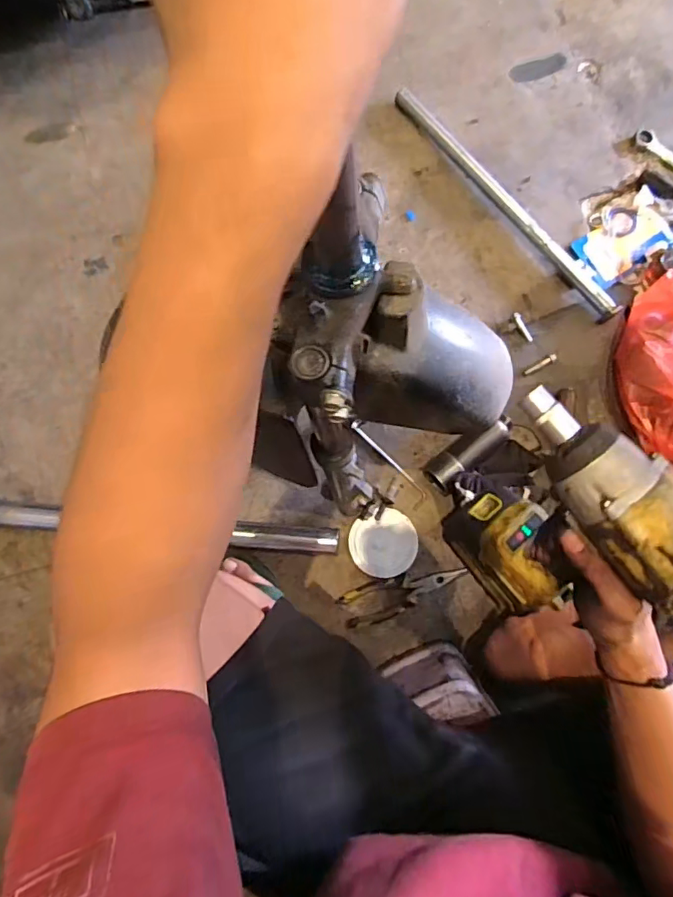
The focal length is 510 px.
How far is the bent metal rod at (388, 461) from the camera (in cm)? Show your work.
Edge pixels: (351, 423), (425, 499)
True size ≈ 16.3 cm
Apparent size = sqrt((425 - 351)^2 + (499 - 423)^2) = 106 px
Depth = focal length * true size / apparent size = 510 * 16.3 / 106 = 78.4 cm
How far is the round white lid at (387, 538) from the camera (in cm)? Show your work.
Edge pixels: (384, 506), (384, 579)
True size ≈ 10.9 cm
Apparent size = 579 - 506 = 73 px
Depth = focal length * true size / apparent size = 510 * 10.9 / 73 = 76.2 cm
